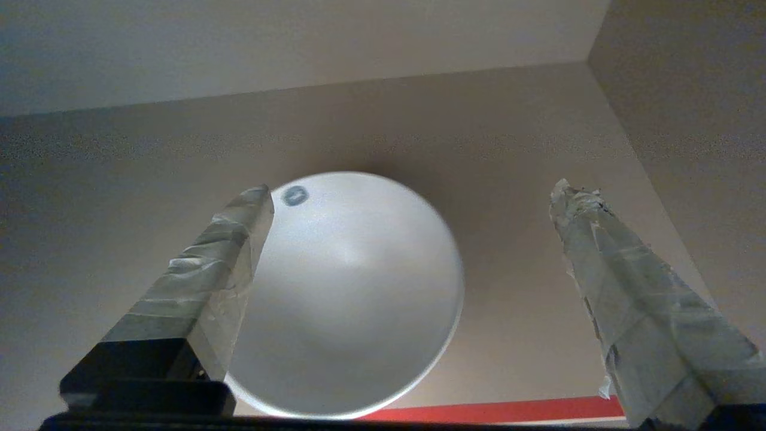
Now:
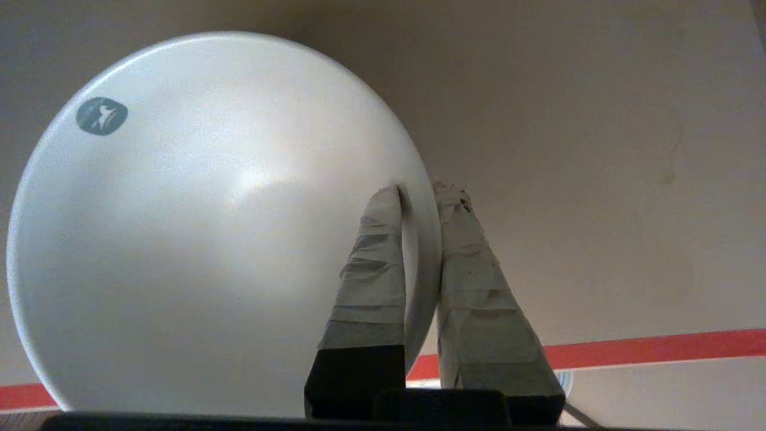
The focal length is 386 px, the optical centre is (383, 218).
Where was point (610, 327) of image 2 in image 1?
[561, 392]
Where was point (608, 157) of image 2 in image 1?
[548, 269]
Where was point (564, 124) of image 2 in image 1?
[515, 248]
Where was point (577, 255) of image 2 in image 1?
[531, 338]
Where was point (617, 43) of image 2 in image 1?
[547, 197]
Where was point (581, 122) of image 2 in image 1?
[527, 246]
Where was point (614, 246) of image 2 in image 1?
[559, 331]
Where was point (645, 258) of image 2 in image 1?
[582, 339]
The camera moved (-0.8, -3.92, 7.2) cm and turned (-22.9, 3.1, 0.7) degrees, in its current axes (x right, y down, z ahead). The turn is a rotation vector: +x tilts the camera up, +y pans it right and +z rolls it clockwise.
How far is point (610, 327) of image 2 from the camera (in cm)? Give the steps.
Same point in image 1: (561, 392)
Lens distortion: small
With the camera's turn undone = (561, 392) rotated by (22.9, -3.1, -0.7) degrees = (523, 224)
Parallax in y = 224 - 327 = -103 px
Pixels from centre = 224 - 218 = 6 px
Depth = (focal length * move down - pixels from centre * move ahead) / parallax = (386 * (-3.92) - 6 * 7.2) / (-103) = (-1513.12 - 43.2) / (-103) = -1556.32 / (-103) = 15.1 cm
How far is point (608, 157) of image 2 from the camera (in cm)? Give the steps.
Same point in image 1: (548, 269)
Lens distortion: small
With the camera's turn undone = (548, 269) rotated by (22.9, -3.1, -0.7) degrees = (528, 110)
Parallax in x = 528 - 608 = -80 px
Pixels from centre = 528 - 383 = 145 px
Depth = (focal length * move right - pixels from centre * move ahead) / parallax = (386 * (-0.8) - 145 * 7.2) / (-80) = (-308.8 - 1044) / (-80) = -1352.8 / (-80) = 16.9 cm
